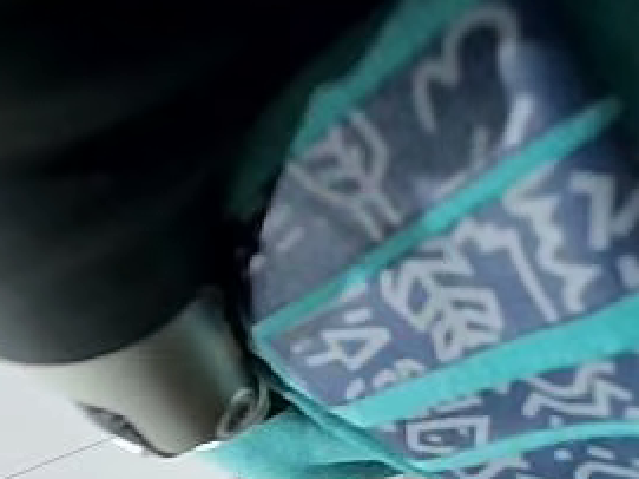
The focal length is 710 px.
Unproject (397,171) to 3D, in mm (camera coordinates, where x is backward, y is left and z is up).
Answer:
(-65, -7, 6)

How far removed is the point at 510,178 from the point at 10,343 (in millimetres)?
56

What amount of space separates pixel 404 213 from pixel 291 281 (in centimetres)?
1.6

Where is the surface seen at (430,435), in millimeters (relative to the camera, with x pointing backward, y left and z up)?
(-78, -12, -22)

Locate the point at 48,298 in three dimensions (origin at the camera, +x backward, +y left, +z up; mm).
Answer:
(-75, 27, -6)

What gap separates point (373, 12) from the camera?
0.216ft

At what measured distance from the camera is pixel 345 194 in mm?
69

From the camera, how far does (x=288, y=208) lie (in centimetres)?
7.3

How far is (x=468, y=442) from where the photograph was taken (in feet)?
0.250

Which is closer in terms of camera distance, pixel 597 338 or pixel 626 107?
pixel 597 338

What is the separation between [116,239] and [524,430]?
4.5 centimetres

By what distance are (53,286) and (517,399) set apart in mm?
47

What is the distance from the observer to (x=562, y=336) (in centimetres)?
6.2

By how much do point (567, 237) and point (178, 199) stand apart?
0.037 metres

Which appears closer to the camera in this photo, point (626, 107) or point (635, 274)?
point (635, 274)

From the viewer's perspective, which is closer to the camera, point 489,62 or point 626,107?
point 489,62

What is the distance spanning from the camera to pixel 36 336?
8.0 centimetres

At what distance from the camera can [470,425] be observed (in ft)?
0.245

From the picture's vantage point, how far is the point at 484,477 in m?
0.080

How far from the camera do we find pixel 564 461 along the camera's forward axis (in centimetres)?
7.2
